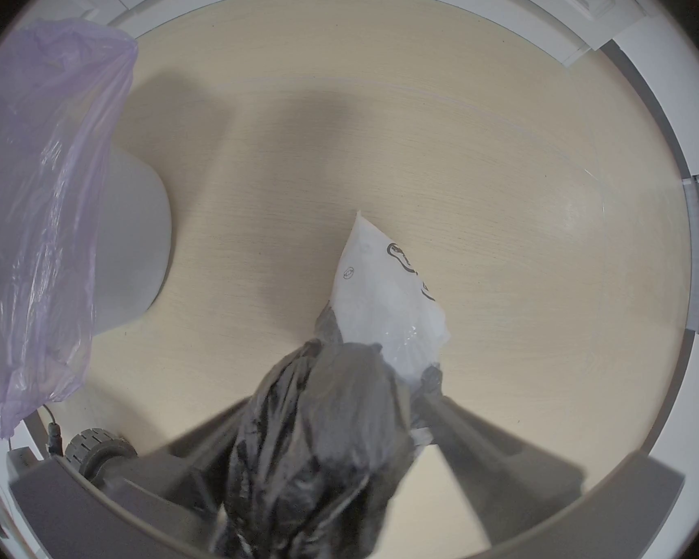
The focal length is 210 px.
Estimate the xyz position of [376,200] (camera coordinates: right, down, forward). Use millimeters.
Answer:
(23, -66, 171)

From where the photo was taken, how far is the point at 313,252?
6.75 inches

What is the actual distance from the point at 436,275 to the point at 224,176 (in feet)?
0.689

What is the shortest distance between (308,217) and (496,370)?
0.241 meters

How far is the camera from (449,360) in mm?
181

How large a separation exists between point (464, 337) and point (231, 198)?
0.812 ft

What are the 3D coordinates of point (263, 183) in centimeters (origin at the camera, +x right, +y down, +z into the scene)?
(-7.3, -8.4, 16.7)

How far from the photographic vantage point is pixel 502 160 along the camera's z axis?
17.3 centimetres

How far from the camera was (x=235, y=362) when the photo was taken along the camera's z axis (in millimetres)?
173

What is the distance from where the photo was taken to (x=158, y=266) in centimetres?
15.2

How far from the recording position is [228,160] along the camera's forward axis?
16.4 centimetres

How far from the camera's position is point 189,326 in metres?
0.170

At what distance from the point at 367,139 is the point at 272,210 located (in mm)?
103

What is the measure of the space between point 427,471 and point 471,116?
15.79 inches

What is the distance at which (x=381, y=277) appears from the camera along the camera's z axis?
0.115 meters

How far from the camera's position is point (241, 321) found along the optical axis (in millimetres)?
172

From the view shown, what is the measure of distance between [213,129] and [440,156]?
0.722 feet

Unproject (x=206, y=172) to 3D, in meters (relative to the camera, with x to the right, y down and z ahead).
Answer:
(-0.134, -0.104, 0.164)
